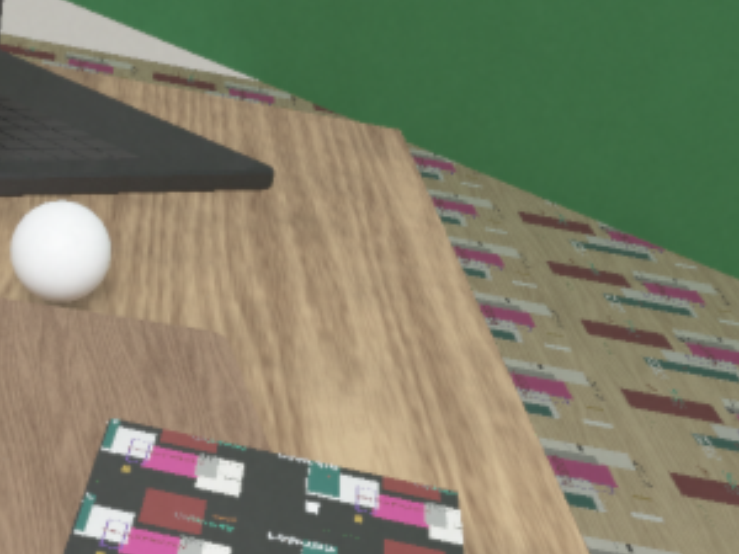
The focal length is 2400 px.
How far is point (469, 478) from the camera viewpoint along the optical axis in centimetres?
91.1

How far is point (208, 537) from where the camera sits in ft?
2.409

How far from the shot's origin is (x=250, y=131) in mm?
1433

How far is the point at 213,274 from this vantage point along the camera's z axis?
1.109 m

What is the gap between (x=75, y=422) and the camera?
872 mm

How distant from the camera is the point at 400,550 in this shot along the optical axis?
29.97 inches

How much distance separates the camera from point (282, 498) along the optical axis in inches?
30.79

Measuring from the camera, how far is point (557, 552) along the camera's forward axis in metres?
0.855
